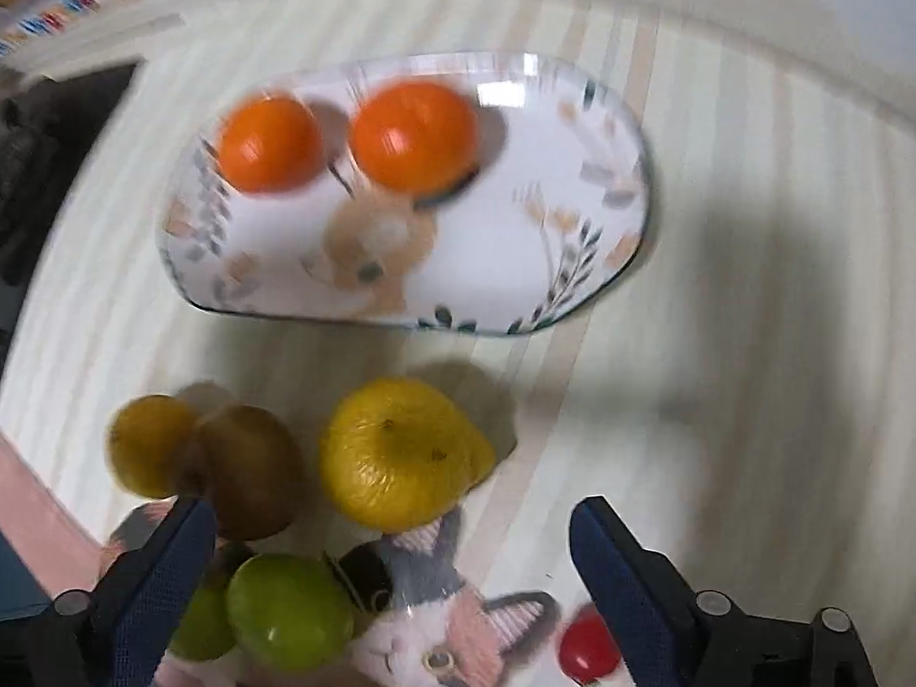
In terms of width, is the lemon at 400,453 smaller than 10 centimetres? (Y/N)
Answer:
Y.
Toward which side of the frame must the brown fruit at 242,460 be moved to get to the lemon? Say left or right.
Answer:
Right.
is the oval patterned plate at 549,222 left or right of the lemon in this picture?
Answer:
Right.
